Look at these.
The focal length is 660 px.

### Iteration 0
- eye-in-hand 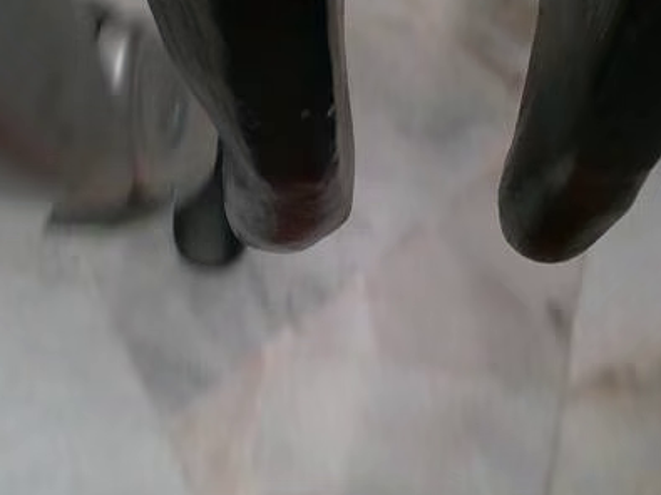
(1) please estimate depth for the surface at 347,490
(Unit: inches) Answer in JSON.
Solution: {"estimate_in": 22.7}
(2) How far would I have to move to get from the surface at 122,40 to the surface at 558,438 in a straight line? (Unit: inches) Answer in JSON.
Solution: {"estimate_in": 19.7}

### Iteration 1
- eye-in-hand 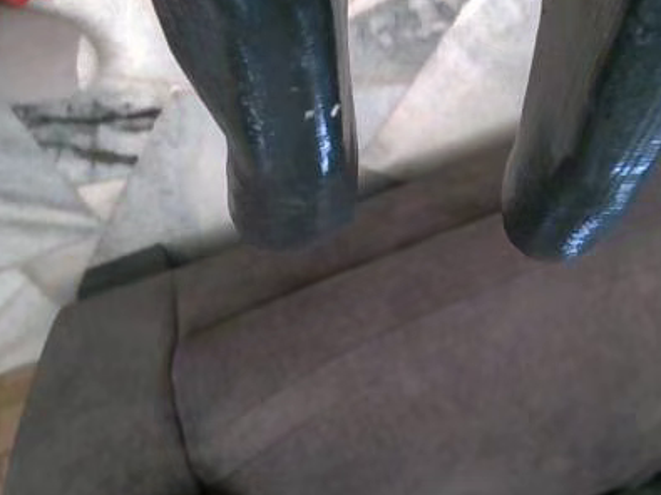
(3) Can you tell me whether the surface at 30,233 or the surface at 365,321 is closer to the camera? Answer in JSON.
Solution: {"estimate": "surface at 365,321"}

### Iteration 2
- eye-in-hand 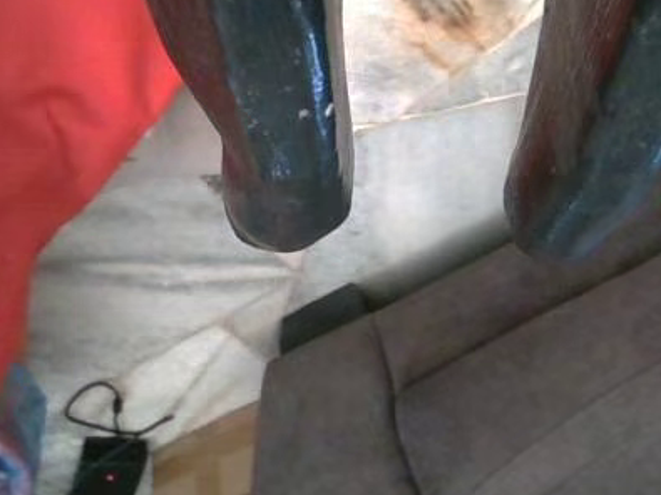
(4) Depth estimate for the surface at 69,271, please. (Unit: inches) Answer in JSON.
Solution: {"estimate_in": 34.0}

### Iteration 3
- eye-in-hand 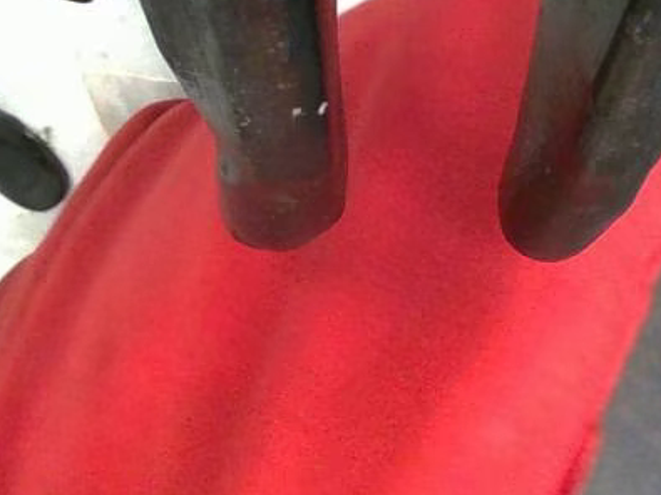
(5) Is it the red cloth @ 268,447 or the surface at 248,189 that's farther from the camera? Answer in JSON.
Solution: {"estimate": "red cloth @ 268,447"}
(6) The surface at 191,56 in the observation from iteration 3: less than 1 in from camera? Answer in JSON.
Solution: {"estimate": false}
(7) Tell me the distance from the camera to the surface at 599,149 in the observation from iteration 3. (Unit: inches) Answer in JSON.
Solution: {"estimate_in": 2.7}

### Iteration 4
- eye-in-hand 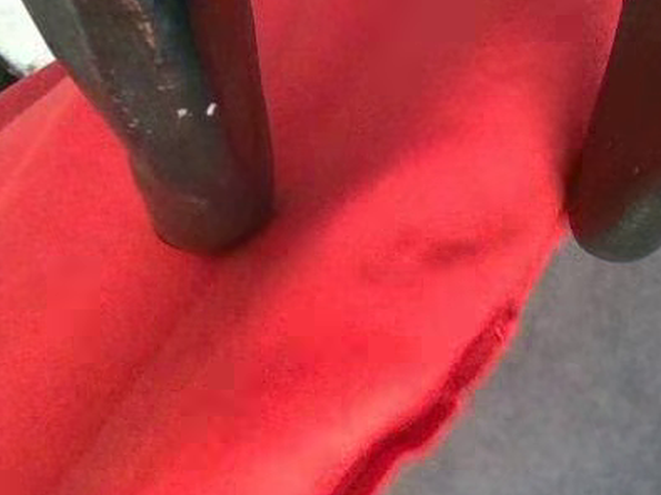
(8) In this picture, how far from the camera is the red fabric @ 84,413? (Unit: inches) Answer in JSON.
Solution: {"estimate_in": 3.7}
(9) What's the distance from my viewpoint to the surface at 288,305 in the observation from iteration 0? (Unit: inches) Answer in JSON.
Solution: {"estimate_in": 23.7}

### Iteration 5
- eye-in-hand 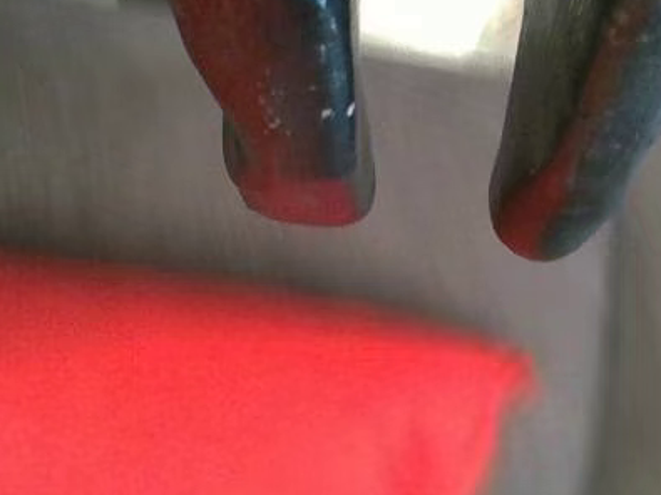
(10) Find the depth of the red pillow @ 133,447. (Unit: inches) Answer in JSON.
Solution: {"estimate_in": 9.9}
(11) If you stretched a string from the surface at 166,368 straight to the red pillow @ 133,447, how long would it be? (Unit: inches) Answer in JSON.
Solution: {"estimate_in": 1.2}
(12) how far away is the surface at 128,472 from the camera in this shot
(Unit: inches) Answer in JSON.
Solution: {"estimate_in": 9.8}
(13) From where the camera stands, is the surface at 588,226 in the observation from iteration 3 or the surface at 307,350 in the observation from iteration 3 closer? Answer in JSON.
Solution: {"estimate": "surface at 588,226 in the observation from iteration 3"}
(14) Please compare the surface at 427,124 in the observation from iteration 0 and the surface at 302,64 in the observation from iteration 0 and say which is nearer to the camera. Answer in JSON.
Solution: {"estimate": "surface at 302,64 in the observation from iteration 0"}
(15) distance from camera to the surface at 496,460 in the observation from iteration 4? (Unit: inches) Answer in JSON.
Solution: {"estimate_in": 15.4}
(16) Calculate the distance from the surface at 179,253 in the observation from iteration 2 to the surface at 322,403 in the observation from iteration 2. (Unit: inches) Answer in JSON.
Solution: {"estimate_in": 10.5}
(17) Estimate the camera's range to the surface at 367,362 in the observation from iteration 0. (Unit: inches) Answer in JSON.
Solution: {"estimate_in": 23.4}
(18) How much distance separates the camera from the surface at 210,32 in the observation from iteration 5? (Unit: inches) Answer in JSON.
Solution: {"estimate_in": 2.3}
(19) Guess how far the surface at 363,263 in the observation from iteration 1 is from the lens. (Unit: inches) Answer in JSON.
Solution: {"estimate_in": 33.0}
